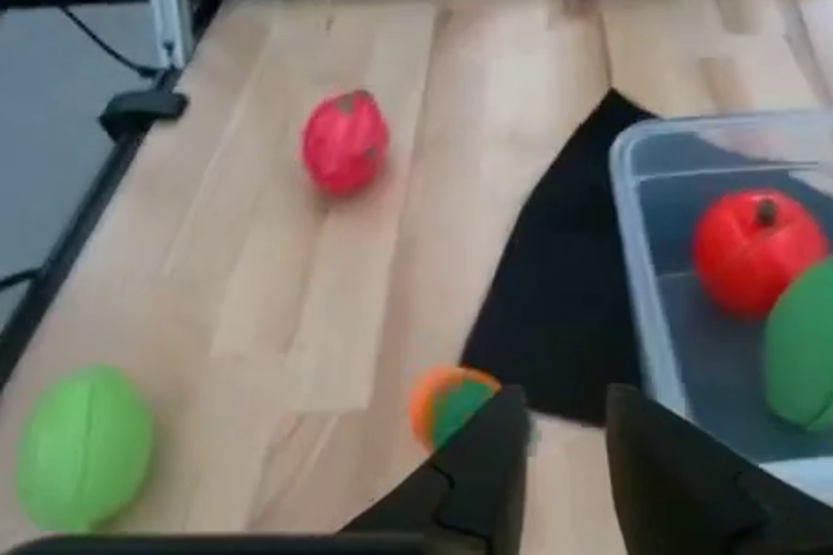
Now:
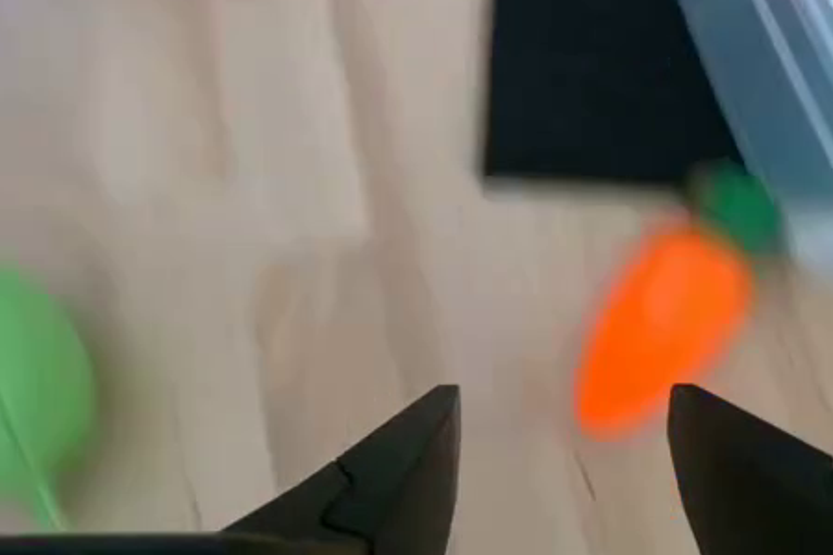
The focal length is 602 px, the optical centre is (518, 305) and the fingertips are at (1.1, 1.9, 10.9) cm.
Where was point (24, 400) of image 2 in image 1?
[102, 464]
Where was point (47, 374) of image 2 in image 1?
[118, 448]
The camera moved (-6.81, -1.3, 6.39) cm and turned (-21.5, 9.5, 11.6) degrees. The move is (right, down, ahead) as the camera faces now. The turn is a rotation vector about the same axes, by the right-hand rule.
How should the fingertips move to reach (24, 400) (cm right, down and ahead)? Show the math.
In image 1: (102, 464)
Lens distortion: small
Without the rotation = (102, 464) rotated by (21.5, -9.5, -11.6) degrees = (-12, 338)
Disparity in y = 338 − 400 = -62 px
Pixels from centre = 338 − 305 = 33 px
Depth = (focal length × move down − pixels from centre × move ahead) / disparity = (602 × (-1.3) − 33 × 6.39) / (-62) = (-782.6 − 210.87) / (-62) = -993.47 / (-62) = 16.0 cm
Right of the camera ≈ -13.3 cm
Down from the camera ≈ 2.6 cm
From the fingertips = (right, down, depth) − fingertips = (-13.3, 2.6, 16.0) − (1.1, 1.9, 10.9) = (-14.4, 0.7, 5.1) cm
Between the fingers? no
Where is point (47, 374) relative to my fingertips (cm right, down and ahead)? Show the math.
In image 1: (118, 448)
Lens distortion: small
Without the rotation = (118, 448) rotated by (21.5, -9.5, -11.6) degrees = (-2, 318)
Disparity in y = 318 − 374 = -56 px
Pixels from centre = 318 − 305 = 13 px
Depth = (focal length × move down − pixels from centre × move ahead) / disparity = (602 × (-1.3) − 13 × 6.39) / (-56) = (-782.6 − 83.07) / (-56) = -865.67 / (-56) = 15.5 cm
Right of the camera ≈ -12.3 cm
Down from the camera ≈ 1.8 cm
From the fingertips = (right, down, depth) − fingertips = (-12.3, 1.8, 15.5) − (1.1, 1.9, 10.9) = (-13.4, -0.1, 4.6) cm
Between the fingers? no
